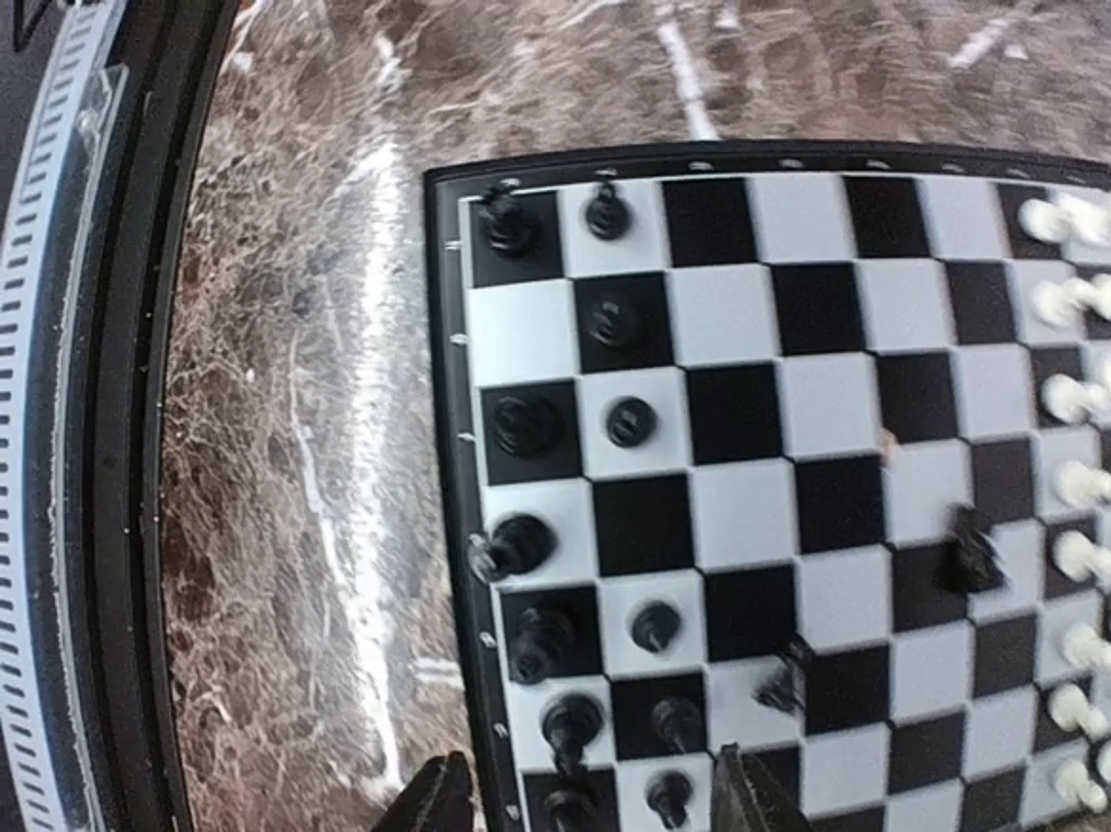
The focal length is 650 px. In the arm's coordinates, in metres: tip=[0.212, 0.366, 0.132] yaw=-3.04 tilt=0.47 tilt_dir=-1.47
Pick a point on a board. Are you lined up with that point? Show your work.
Board: at (842, 356)
Going straight down, the gripper lands at: (594, 631)
Error right in the picture ≈ 0.081 m
Error up in the picture ≈ 0.085 m
Picture right, in the arm's axes = (cos(yaw), sin(yaw)) = (cos(-3.04), sin(-3.04)) = (-0.995, -0.101)
Picture up, in the arm's axes = (-sin(yaw), cos(yaw)) = (0.101, -0.995)
Move = error right × picture right + error up × picture up = 0.081 × (-0.995, -0.101) + 0.085 × (0.101, -0.995) = (-0.072, -0.093) m
New position = tip + move = (0.212, 0.366) + (-0.072, -0.093) = (0.140, 0.273) m
Length of the move = √((-0.072)² + (-0.093)²) = 0.118 m
Lined up (within 0.02 m)? 0.118 ≥ 0.02, so no
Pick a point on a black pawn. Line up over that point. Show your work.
Black pawn: at (604, 213)
Going straight down, the gripper lands at: (594, 631)
Error right in the picture ≈ 0.005 m
Error up in the picture ≈ 0.128 m
Picture right, in the arm's axes = (cos(yaw), sin(yaw)) = (cos(-3.04), sin(-3.04)) = (-0.995, -0.101)
Picture up, in the arm's axes = (-sin(yaw), cos(yaw)) = (0.101, -0.995)
Move = error right × picture right + error up × picture up = 0.005 × (-0.995, -0.101) + 0.128 × (0.101, -0.995) = (0.008, -0.128) m
New position = tip + move = (0.212, 0.366) + (0.008, -0.128) = (0.220, 0.238) m
Length of the move = √(0.008² + (-0.128)²) = 0.128 m
Lined up before moving (within 0.02 m)? 0.128 ≥ 0.02, so no
